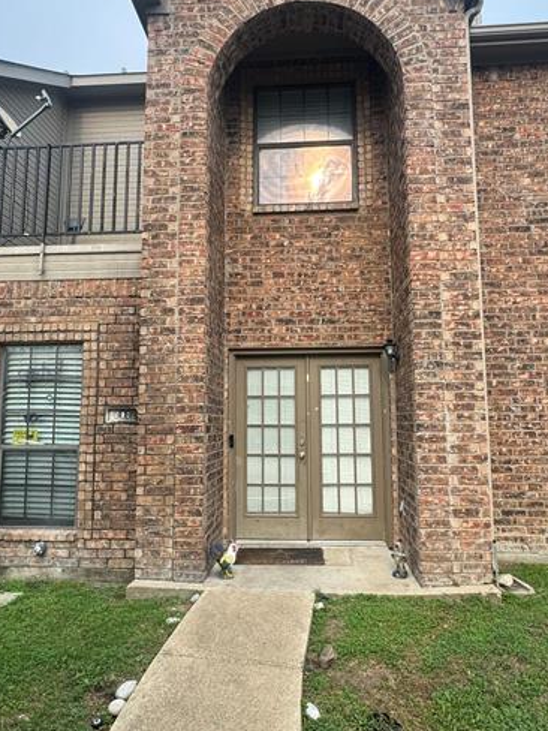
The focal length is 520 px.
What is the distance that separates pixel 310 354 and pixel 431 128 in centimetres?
275

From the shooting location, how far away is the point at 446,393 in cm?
504

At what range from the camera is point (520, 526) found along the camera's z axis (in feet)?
19.4

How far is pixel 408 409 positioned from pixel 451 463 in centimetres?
71

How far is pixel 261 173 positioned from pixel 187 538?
4392 millimetres

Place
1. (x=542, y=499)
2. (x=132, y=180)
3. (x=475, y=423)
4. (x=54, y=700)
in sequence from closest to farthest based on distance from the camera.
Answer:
(x=54, y=700), (x=475, y=423), (x=542, y=499), (x=132, y=180)

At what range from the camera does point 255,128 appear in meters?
6.58

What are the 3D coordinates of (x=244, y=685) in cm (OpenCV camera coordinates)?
(-18, 197, 324)

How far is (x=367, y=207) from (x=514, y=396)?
9.19ft

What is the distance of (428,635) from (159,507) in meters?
2.62

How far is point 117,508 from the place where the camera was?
5.34m

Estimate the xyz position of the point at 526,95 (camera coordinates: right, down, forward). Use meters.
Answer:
(3.09, -3.31, 6.37)

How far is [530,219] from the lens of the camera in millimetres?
6232

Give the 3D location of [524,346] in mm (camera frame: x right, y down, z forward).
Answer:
(2928, -221, 6101)

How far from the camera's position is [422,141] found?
5.30 meters

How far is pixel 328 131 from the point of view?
652 cm

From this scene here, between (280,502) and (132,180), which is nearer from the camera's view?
(280,502)

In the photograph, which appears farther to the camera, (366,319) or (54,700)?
(366,319)

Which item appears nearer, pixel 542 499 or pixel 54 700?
pixel 54 700

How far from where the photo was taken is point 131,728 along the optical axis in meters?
2.81

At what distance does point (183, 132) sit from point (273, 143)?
148 cm

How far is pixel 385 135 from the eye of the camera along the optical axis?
630cm

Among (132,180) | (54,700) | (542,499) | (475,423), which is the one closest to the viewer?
(54,700)
